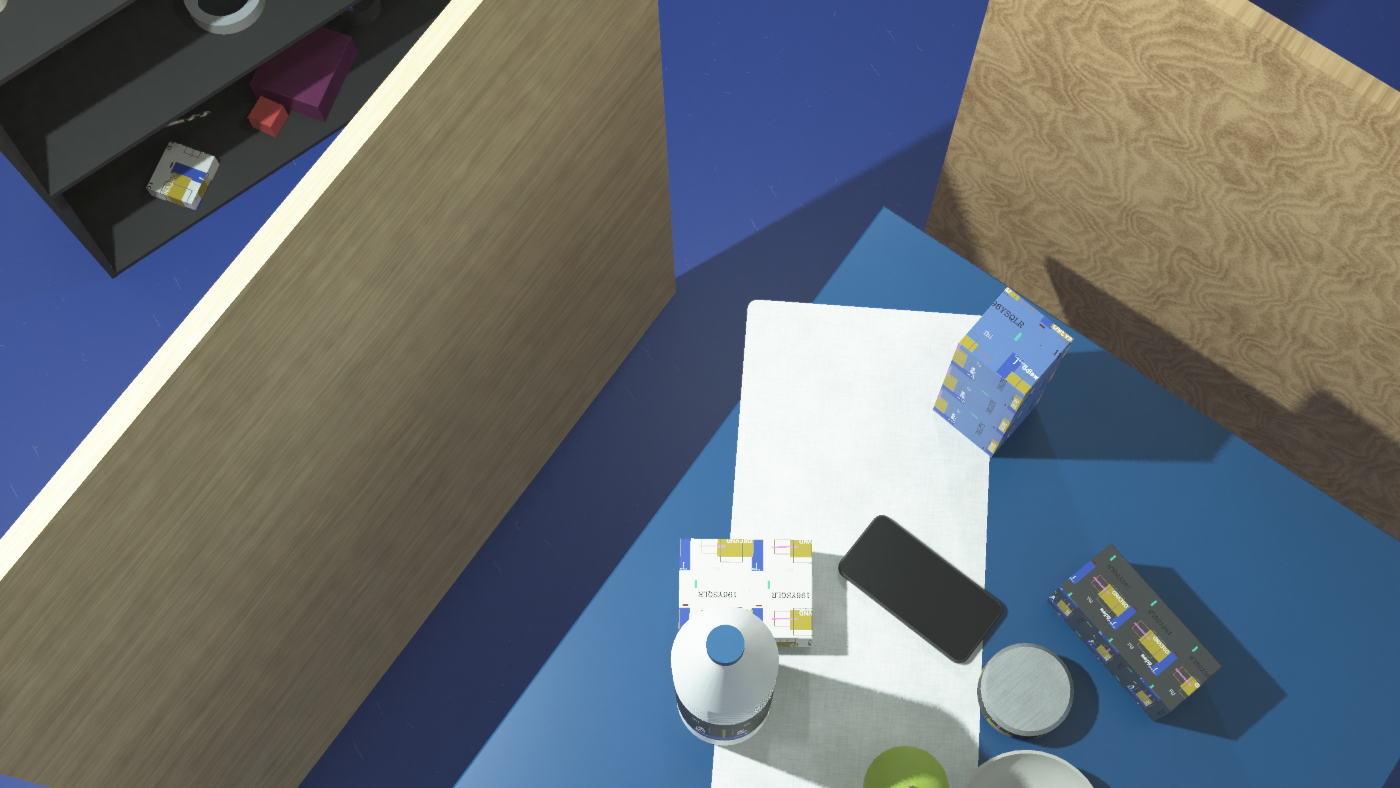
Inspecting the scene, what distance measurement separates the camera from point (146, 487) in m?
1.505

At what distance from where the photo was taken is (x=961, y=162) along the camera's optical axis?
214.4 centimetres

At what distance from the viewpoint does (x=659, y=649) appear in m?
1.794

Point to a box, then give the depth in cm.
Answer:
(1133, 633), 171.9 cm

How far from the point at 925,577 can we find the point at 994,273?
2.137ft

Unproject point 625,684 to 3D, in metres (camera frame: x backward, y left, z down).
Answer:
(-1.785, 0.070, 0.271)

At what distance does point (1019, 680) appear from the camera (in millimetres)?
1748

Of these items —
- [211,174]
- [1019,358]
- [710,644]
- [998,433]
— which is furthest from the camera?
[211,174]

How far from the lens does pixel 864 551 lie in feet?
5.941

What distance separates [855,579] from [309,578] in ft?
1.946

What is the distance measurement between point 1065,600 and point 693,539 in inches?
13.59

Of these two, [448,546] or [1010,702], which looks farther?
[448,546]

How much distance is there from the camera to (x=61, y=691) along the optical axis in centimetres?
160.3

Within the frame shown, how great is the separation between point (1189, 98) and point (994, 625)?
0.517 meters

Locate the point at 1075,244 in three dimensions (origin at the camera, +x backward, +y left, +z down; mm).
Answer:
(-2137, -419, -167)

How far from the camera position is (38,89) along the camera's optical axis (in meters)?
2.467

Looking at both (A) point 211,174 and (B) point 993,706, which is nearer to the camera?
(B) point 993,706

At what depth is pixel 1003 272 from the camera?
7.644 feet
